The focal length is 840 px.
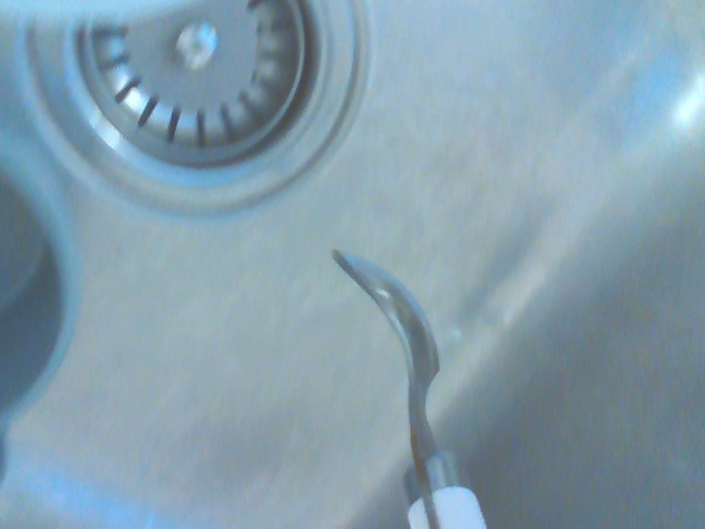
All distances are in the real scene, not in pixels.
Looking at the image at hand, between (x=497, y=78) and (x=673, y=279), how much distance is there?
3.50 inches

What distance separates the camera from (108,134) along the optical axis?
0.854 feet

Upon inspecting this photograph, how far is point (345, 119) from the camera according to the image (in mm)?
273

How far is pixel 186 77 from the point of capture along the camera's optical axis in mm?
259

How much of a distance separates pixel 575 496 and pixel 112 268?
0.168 m

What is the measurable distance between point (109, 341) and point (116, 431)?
0.035 m

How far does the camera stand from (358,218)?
28.7 centimetres

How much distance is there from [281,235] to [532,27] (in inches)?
4.15

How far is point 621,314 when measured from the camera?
0.969 ft

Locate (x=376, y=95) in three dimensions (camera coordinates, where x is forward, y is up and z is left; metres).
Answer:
(0.272, 0.054, -0.008)

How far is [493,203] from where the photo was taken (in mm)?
295

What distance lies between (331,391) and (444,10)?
0.454 feet

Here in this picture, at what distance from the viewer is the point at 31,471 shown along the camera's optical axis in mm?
291

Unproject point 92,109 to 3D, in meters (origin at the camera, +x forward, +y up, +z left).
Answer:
(0.257, 0.047, 0.079)

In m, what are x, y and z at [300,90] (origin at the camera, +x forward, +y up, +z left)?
(0.267, 0.055, 0.016)

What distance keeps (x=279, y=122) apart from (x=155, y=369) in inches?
3.77

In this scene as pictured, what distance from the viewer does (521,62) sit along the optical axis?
0.278 m

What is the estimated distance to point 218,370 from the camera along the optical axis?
297 mm
